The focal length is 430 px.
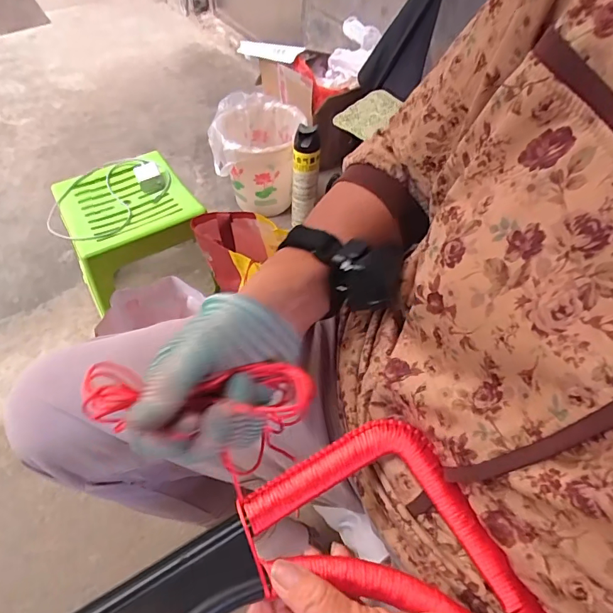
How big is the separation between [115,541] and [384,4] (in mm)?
1320

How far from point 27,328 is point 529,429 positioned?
1072 mm

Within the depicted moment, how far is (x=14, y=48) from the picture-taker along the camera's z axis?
65.24 inches

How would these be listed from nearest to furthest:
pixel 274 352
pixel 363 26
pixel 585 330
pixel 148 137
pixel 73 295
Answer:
pixel 585 330 < pixel 274 352 < pixel 73 295 < pixel 363 26 < pixel 148 137

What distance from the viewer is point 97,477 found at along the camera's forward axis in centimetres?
37.9

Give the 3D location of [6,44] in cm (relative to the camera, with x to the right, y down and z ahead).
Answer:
(-121.9, -105.8, 168.3)

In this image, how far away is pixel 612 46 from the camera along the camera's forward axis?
0.19 metres

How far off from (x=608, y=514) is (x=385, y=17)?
4.088 feet

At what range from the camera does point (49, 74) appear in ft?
5.25

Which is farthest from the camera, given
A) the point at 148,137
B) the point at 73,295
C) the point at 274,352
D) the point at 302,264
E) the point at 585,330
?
the point at 148,137

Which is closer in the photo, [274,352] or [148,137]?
[274,352]

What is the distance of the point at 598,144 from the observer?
7.61 inches

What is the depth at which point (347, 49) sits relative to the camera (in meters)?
1.17

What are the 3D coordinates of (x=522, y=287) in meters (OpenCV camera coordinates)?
(0.096, -0.007, 0.206)

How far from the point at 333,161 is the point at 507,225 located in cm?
118.7

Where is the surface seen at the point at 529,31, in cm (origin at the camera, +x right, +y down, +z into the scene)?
(11.3, -14.0, 24.3)

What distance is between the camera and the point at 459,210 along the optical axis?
247 mm

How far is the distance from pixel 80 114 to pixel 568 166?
1.62 metres

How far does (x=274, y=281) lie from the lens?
12.08 inches

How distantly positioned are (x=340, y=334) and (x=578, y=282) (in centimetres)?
21.5

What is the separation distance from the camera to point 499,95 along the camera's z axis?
0.762ft

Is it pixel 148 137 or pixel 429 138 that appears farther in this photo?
pixel 148 137

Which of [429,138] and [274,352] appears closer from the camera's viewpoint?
[274,352]
